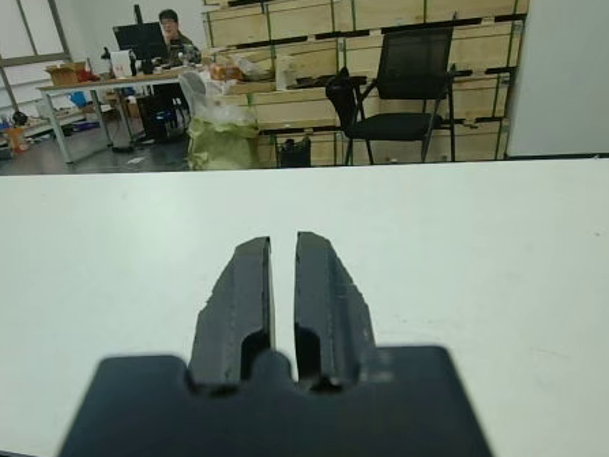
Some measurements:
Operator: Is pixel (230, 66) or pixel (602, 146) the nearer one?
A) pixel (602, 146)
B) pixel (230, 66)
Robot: A
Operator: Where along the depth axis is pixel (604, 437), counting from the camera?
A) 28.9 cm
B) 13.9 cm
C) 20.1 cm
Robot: C
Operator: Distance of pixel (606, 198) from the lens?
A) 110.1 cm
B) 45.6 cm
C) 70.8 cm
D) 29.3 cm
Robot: B
